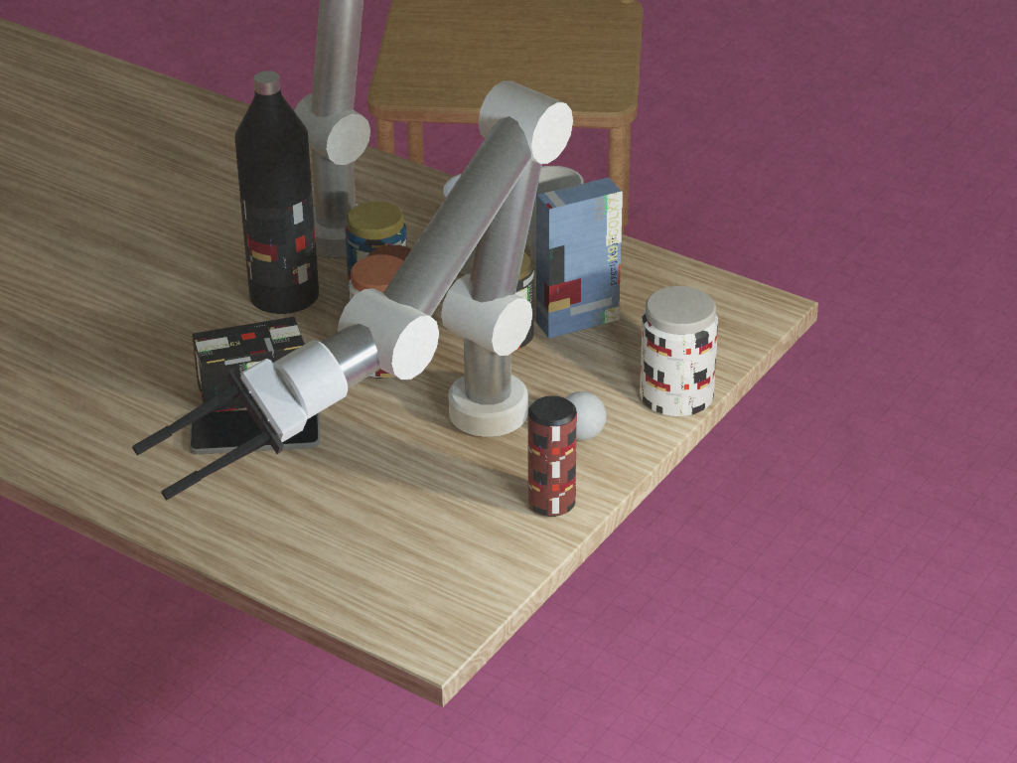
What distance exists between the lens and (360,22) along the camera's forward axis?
2.767 meters

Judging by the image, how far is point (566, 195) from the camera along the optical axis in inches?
105.51

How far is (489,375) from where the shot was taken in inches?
101.45

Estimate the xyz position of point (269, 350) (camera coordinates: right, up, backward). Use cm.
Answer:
(-27.8, 3.6, -262.4)

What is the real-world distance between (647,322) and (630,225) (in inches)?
63.76

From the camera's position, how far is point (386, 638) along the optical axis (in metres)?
2.341

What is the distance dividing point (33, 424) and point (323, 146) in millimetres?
504

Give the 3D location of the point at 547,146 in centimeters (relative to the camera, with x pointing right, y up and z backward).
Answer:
(4.3, 25.6, -245.3)

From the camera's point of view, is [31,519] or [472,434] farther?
[31,519]

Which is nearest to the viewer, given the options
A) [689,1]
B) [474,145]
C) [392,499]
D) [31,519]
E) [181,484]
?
[181,484]

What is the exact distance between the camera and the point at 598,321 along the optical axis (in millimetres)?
2785

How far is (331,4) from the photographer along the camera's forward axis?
273.9 cm

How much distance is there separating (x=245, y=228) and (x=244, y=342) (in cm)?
19.1

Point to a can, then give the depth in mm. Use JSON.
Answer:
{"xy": [552, 455], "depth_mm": 2439}

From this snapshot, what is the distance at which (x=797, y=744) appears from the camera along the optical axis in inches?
122.96

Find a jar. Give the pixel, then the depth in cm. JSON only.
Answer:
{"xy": [678, 351], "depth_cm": 257.5}

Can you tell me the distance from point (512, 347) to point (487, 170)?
0.816 ft

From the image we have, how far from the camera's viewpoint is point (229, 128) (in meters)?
3.182
